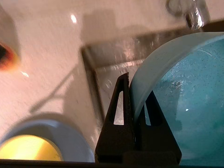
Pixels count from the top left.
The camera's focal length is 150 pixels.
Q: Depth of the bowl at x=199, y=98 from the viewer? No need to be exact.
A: 14 centimeters
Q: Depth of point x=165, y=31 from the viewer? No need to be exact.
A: 38 centimeters
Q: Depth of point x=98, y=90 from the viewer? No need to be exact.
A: 34 centimeters
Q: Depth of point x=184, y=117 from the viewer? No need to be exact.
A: 14 centimeters
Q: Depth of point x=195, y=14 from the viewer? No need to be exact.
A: 31 centimeters
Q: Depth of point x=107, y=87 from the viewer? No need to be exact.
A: 35 centimeters
